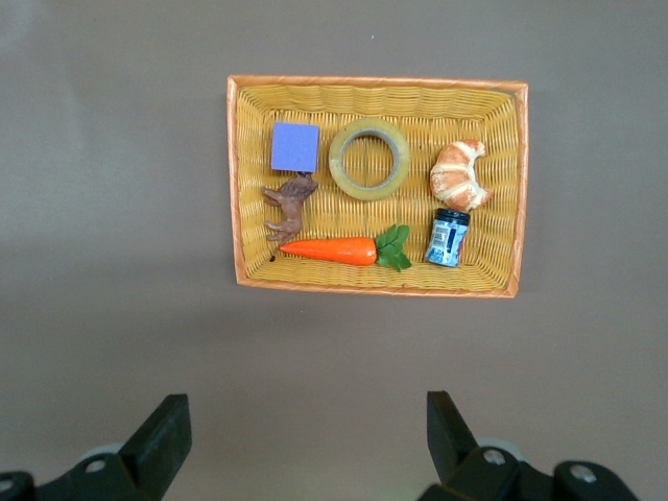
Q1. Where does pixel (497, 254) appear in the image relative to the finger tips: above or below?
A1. Pixel (497, 254) appears above the finger tips in the image.

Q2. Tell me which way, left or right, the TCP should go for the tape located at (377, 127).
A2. Right, I think.

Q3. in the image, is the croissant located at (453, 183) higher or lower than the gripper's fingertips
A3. The croissant located at (453, 183) is higher in the image.

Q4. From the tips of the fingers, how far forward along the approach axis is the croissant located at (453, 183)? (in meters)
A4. 0.398 m forward.

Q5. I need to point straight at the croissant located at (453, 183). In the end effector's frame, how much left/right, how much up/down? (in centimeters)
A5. Shift 17.4 cm right and 10.8 cm up.

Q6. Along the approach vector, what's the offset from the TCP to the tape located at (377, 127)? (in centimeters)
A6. 40.5 cm more.

